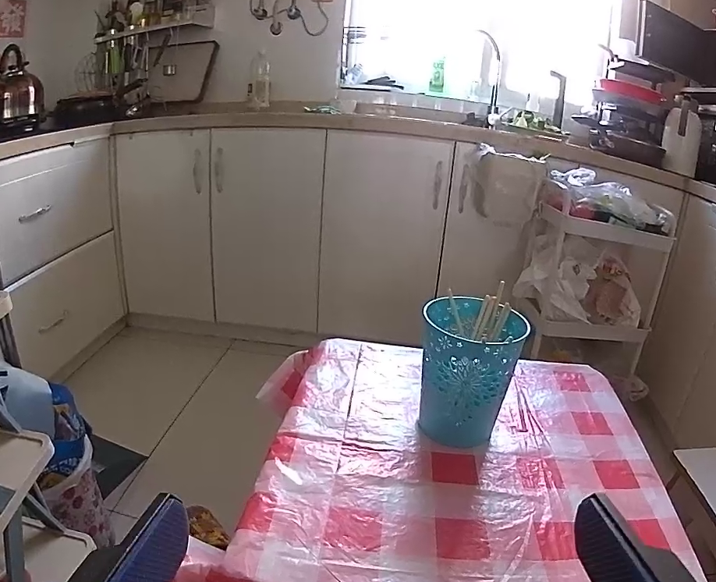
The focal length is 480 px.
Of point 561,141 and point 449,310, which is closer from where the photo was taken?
point 449,310

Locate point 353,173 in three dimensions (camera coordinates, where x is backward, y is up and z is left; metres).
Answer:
(-1.413, 0.353, 0.014)

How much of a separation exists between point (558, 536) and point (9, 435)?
61.4cm

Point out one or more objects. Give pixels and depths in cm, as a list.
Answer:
- table (429, 541): 42.8 cm
- teal cup (470, 375): 53.1 cm

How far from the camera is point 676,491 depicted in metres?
0.807

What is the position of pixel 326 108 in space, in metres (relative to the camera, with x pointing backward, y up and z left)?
(-1.733, 0.695, 0.123)

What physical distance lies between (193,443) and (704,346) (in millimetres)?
1418

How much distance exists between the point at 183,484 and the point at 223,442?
0.178 metres

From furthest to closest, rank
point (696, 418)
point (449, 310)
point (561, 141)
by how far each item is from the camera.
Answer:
point (561, 141), point (696, 418), point (449, 310)

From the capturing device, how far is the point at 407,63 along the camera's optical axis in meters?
1.820

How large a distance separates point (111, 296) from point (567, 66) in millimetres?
1995

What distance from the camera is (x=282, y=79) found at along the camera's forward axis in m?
1.820

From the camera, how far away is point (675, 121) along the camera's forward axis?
1.292 m

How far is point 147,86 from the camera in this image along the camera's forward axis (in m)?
1.739

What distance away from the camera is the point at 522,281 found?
4.058 feet

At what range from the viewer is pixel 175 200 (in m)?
1.511

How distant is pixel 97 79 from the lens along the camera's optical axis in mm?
1730

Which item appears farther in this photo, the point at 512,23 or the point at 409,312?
the point at 512,23
